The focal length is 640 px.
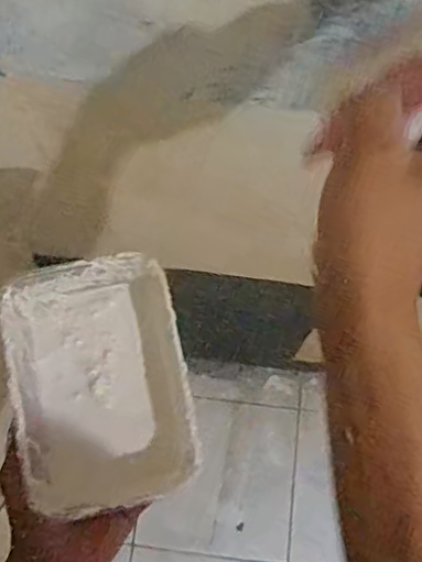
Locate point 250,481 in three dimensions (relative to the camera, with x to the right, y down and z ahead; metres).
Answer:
(0.077, 0.390, 1.253)

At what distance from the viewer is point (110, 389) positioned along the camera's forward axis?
0.473m

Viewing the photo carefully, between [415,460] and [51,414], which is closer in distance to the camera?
[415,460]

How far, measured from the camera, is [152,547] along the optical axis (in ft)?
4.024

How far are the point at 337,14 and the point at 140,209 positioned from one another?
399 mm

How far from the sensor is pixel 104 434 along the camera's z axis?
0.462m

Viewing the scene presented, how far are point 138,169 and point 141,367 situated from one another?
32.9 cm

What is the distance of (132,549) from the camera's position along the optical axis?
120.7 centimetres

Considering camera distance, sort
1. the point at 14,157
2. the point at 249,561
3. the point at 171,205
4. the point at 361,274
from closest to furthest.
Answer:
the point at 361,274, the point at 14,157, the point at 171,205, the point at 249,561

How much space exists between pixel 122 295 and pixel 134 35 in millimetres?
187

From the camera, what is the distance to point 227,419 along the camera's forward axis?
1.269 metres

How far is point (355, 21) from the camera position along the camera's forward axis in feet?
1.365

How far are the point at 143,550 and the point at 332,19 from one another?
1075 millimetres

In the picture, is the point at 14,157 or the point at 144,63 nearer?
the point at 144,63

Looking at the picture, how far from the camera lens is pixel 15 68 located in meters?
0.500

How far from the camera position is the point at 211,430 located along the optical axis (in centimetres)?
126.0

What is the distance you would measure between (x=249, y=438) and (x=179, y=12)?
977 millimetres

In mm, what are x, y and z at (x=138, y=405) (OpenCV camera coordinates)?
(-53, 91, 470)

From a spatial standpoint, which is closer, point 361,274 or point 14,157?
point 361,274

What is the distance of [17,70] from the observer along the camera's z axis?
1.644 feet

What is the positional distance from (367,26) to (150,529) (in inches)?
41.71

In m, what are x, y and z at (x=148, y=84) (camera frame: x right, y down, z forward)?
(-0.049, -0.154, 0.502)

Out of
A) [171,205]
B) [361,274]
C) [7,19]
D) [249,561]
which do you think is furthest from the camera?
[249,561]
